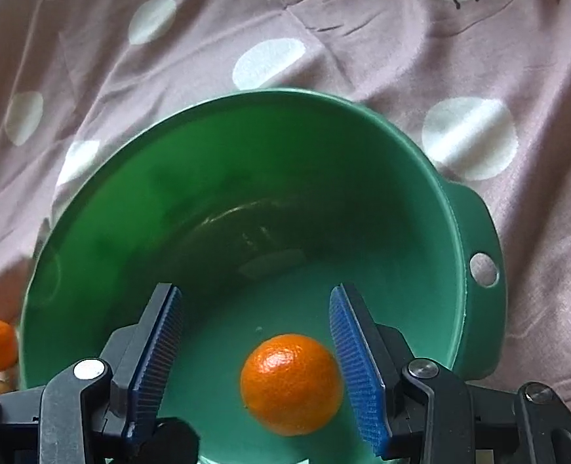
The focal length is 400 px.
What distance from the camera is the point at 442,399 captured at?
7.1cm

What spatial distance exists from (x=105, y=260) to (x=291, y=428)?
14.5 centimetres

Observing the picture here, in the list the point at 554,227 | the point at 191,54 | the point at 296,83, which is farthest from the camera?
the point at 191,54

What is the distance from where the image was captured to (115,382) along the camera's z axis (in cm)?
7.4

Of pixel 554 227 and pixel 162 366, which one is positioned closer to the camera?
pixel 162 366

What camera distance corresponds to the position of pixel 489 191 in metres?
0.205

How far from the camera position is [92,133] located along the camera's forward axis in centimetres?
34.3

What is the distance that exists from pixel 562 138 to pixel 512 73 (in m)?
0.073

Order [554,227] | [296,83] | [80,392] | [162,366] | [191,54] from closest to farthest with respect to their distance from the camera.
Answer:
[80,392], [162,366], [554,227], [296,83], [191,54]

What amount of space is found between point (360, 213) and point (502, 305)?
97 millimetres

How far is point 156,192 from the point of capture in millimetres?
229

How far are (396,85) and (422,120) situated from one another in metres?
0.035

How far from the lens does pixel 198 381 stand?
0.679 feet

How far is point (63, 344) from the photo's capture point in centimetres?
18.4

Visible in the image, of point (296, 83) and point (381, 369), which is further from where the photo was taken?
point (296, 83)

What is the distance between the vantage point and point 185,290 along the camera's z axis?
0.235 metres

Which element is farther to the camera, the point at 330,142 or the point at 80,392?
the point at 330,142

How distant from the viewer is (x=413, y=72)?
258mm

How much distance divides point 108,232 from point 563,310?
0.249 m

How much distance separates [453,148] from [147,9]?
363 mm

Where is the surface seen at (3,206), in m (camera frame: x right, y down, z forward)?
(-0.310, -0.021, 0.368)

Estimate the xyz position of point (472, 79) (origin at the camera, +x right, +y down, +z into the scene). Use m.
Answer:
(0.134, -0.103, 0.249)

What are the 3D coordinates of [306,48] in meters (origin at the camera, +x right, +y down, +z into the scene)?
(0.019, -0.149, 0.305)
